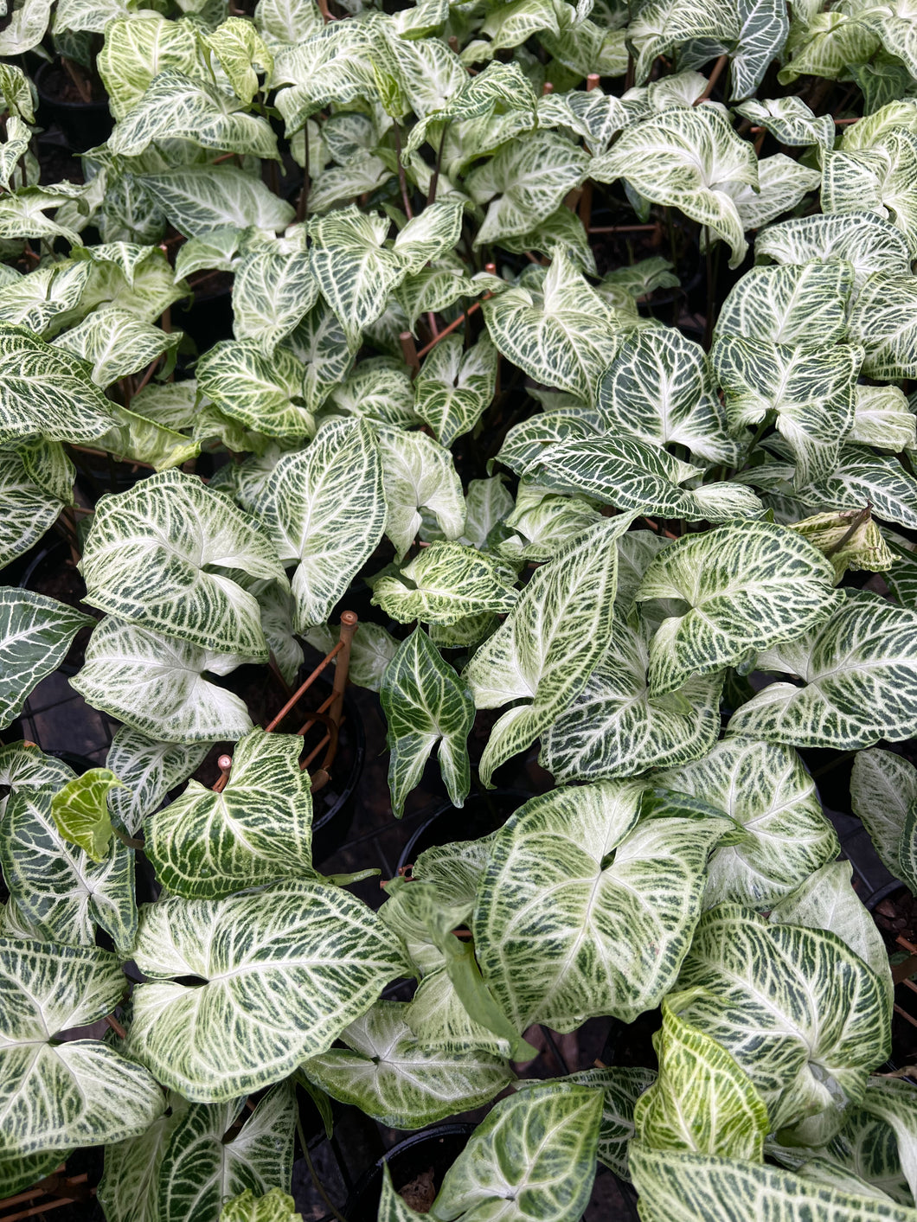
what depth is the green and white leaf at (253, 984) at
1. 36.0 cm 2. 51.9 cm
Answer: 2
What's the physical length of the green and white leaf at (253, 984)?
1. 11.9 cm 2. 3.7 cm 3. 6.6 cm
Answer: 1
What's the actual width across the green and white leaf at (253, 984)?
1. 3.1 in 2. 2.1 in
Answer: 1
